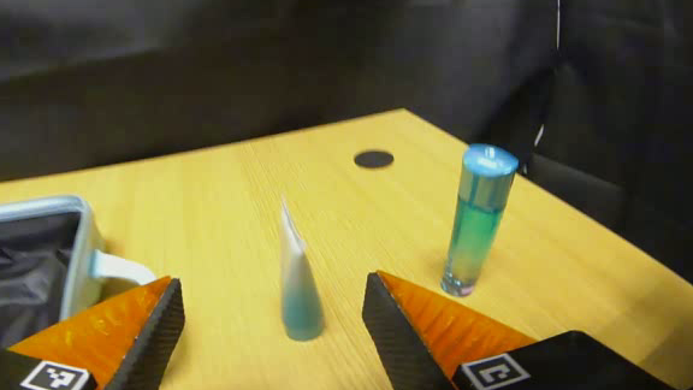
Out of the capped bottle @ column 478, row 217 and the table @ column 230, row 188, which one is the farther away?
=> the table
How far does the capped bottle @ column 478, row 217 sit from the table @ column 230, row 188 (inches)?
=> 12.5 in
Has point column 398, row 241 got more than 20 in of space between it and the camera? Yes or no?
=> no
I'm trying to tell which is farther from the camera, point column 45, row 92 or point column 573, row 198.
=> point column 573, row 198
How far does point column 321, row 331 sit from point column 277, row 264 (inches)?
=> 3.8 in
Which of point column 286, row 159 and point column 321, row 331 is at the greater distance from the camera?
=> point column 286, row 159
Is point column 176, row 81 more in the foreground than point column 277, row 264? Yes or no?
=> no
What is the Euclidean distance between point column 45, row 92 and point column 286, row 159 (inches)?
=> 14.8 in
